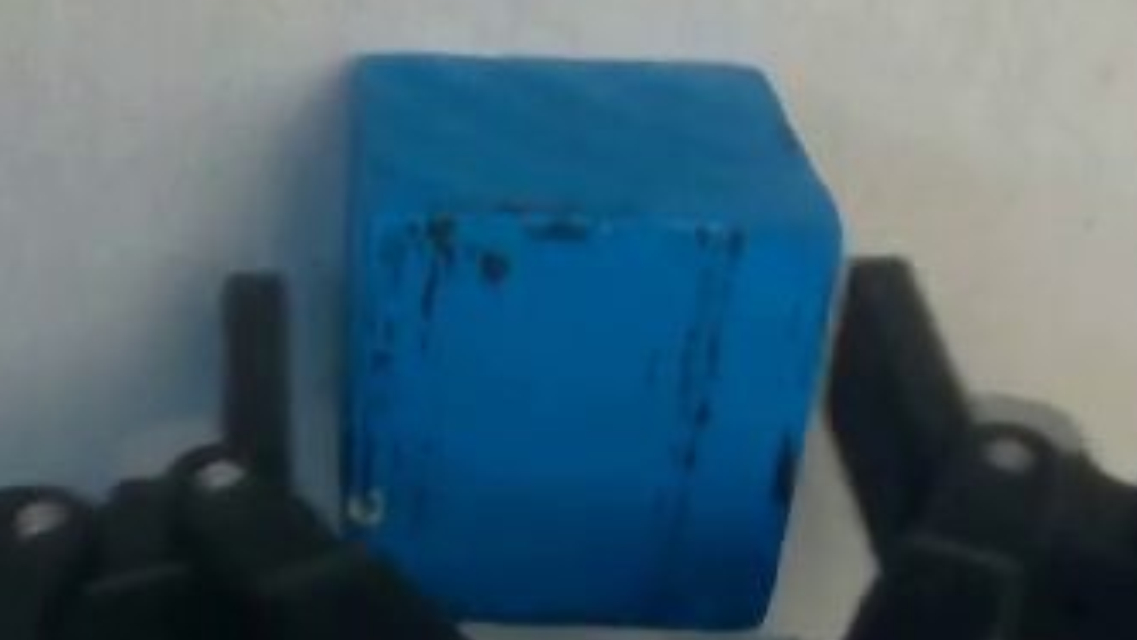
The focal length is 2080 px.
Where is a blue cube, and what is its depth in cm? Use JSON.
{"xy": [590, 340], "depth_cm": 21.5}
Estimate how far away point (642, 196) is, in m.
0.214
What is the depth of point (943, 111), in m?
0.253
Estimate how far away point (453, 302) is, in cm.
21.3
